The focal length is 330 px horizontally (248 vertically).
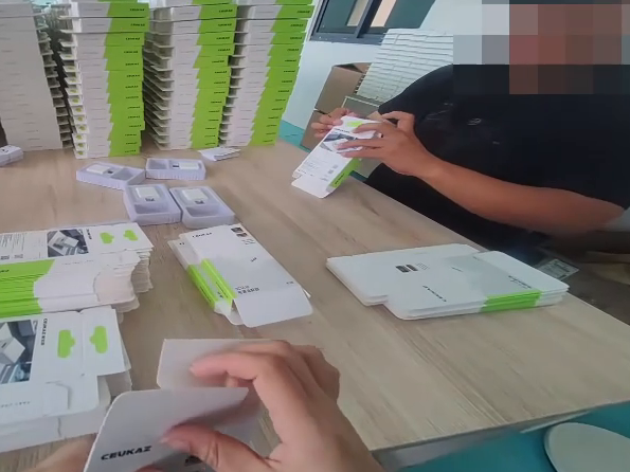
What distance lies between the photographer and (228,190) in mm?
717

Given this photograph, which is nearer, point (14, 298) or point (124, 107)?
point (14, 298)

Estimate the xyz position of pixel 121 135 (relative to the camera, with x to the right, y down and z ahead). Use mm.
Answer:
(-431, -325, 693)

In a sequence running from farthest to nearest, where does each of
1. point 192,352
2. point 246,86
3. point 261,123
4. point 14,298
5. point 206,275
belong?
point 261,123 → point 246,86 → point 206,275 → point 14,298 → point 192,352

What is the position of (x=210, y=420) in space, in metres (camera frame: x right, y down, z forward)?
(-0.059, 0.146, 0.211)

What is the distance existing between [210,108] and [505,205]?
0.625m

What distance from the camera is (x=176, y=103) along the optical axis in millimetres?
754

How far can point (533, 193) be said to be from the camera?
773 millimetres

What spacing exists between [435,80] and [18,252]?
100.0cm

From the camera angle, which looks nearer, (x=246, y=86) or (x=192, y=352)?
(x=192, y=352)

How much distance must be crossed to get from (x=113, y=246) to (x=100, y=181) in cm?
34.5

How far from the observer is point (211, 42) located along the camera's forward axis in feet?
2.222

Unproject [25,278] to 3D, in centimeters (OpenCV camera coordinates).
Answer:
(-27.3, 6.9, 26.3)

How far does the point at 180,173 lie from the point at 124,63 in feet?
1.142

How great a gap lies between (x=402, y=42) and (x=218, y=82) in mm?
1740

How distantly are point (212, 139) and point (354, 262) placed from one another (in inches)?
23.01

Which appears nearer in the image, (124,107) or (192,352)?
(192,352)

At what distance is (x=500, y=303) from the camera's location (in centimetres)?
61.0

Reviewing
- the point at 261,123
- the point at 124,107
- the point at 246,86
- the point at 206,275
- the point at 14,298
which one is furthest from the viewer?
the point at 261,123

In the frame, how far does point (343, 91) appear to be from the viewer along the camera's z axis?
2.391 metres

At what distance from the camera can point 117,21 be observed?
0.498 metres

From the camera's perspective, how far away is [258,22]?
0.714 meters

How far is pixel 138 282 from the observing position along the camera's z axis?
0.363 metres
